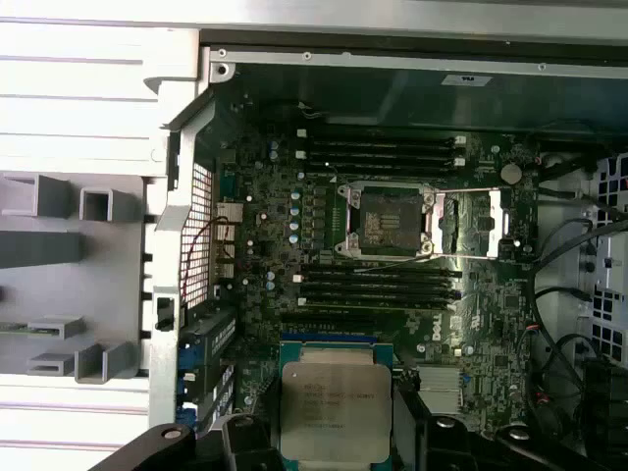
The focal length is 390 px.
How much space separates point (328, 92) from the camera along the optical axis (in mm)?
289

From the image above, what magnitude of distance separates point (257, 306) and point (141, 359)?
0.140m

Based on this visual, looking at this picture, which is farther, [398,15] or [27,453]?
[27,453]

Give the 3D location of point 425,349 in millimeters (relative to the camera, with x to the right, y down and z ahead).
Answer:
(111, 108, 383)

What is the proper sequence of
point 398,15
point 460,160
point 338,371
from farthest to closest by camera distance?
point 460,160 > point 398,15 > point 338,371

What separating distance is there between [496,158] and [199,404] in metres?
0.343

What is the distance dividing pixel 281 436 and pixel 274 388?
0.072 ft

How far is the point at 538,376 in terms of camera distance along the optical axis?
381mm

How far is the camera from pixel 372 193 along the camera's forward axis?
0.382 m

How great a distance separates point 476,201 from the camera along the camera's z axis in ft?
1.244

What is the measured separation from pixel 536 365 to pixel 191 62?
0.404m

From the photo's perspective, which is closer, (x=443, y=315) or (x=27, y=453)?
(x=443, y=315)

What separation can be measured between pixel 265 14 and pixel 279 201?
0.591 ft

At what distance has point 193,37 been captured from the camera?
242mm

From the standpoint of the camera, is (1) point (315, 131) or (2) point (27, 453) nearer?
(1) point (315, 131)

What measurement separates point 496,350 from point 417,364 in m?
0.079

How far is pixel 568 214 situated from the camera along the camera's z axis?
1.272 ft

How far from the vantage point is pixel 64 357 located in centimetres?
39.3

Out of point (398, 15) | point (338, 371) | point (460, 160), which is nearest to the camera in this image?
point (338, 371)

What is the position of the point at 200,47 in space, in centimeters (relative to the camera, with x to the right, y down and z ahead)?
(-7.1, -12.2, 24.4)

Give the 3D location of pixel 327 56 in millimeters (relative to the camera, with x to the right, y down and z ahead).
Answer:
(9, -115, 240)

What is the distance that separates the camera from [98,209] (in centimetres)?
39.1

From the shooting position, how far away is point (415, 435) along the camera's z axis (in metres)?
0.115
